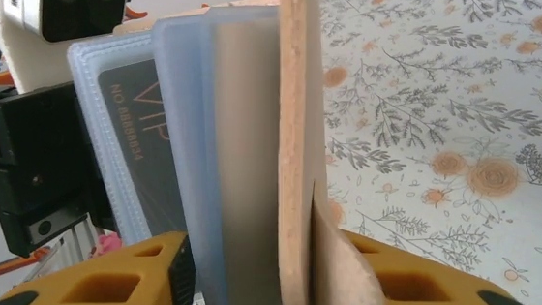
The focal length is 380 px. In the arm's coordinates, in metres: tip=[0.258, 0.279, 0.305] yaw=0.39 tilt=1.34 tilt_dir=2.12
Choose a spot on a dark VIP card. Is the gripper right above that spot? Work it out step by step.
Dark VIP card: at (131, 89)
Where the gripper would land: (256, 249)
Offset right in the picture ≈ -0.023 m
Offset up in the picture ≈ 0.044 m
Picture right, in the arm's axes = (cos(yaw), sin(yaw)) = (cos(0.39), sin(0.39)) = (0.925, 0.380)
Picture up, in the arm's axes = (-sin(yaw), cos(yaw)) = (-0.380, 0.925)
Move = offset right × picture right + offset up × picture up = -0.023 × (0.925, 0.380) + 0.044 × (-0.380, 0.925) = (-0.038, 0.032) m
Target = tip + move = (0.258, 0.279) + (-0.038, 0.032) = (0.220, 0.311) m
Distance to move = √((-0.038)² + 0.032²) = 0.050 m
Lined up (within 0.02 m)? 0.050 ≥ 0.02, so no
